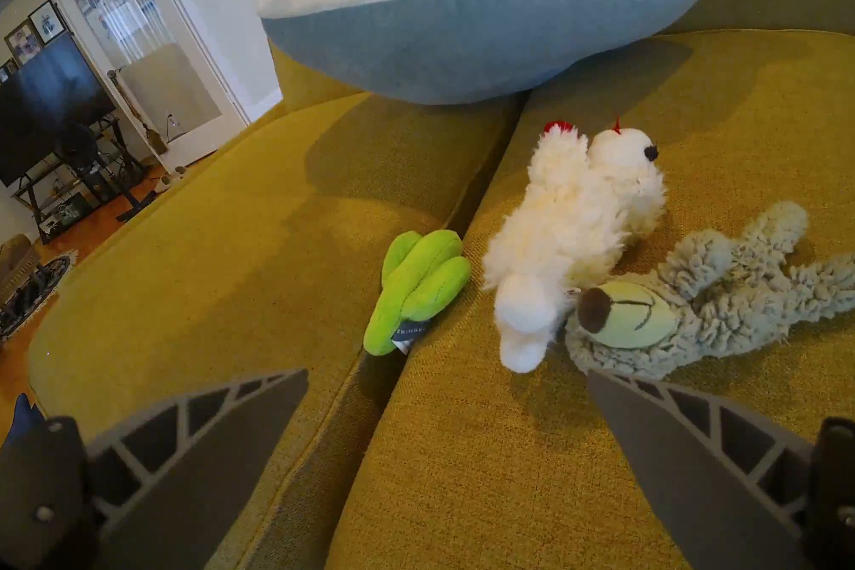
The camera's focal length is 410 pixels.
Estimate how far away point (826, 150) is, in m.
0.25
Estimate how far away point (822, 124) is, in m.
0.27
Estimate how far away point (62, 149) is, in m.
3.00
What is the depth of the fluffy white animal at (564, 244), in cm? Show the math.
Real size ~ 5.8 cm
Endpoints: (507, 217), (612, 268)
Size in the image = sqrt((612 - 507)**2 + (268 - 217)**2) = 117 px
Depth = focal length * real size / size in the image = 410 * 5.8 / 117 = 20.3 cm
